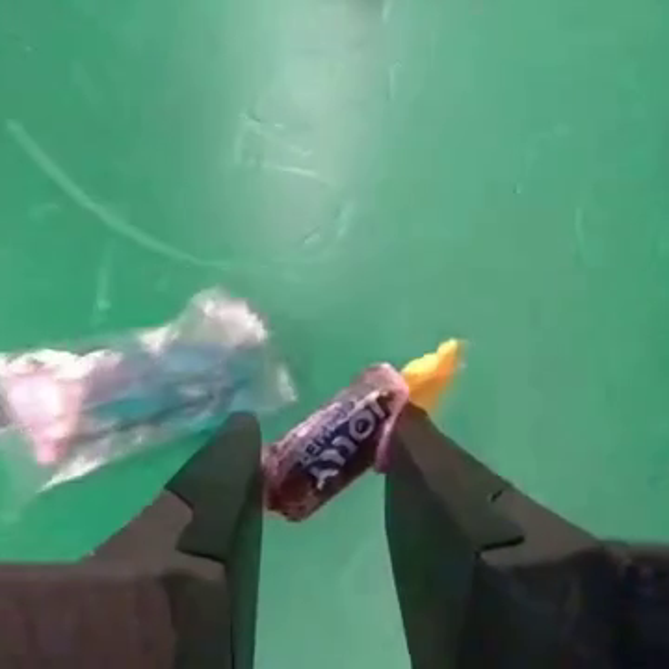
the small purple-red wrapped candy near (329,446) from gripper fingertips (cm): 0.8
